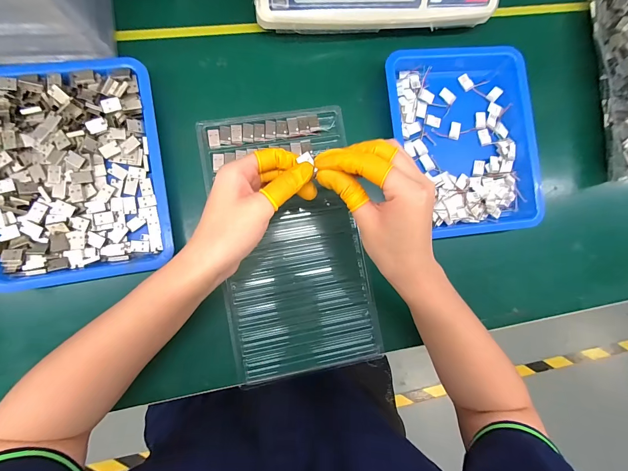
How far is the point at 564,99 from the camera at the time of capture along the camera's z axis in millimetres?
428

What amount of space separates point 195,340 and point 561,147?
53.6cm

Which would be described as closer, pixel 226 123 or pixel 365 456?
pixel 365 456

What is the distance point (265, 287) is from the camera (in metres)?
0.348

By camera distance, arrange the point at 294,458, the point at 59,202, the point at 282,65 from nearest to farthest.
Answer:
the point at 294,458
the point at 59,202
the point at 282,65

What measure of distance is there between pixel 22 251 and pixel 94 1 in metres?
0.250

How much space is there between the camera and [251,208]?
22.6cm

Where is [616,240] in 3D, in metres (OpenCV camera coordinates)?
(0.402, 0.006, 0.411)

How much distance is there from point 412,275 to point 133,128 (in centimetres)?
30.1

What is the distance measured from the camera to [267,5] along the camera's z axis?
322mm

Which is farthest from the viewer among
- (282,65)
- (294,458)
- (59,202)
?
(282,65)

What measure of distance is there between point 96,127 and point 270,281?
0.239 metres

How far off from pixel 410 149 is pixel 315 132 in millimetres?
114

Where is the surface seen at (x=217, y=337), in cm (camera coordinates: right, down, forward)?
(-10.6, 11.2, 34.1)

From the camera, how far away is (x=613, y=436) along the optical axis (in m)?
1.346

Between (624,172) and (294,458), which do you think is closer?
(294,458)

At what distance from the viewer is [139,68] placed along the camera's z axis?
0.318m

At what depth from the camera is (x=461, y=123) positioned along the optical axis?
37.8cm

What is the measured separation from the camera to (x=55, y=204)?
305 mm

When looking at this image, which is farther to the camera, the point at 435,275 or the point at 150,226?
the point at 150,226

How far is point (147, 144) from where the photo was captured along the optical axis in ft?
1.045

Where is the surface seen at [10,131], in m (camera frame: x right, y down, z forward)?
(-0.296, -0.101, 0.303)

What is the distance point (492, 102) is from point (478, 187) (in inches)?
4.29
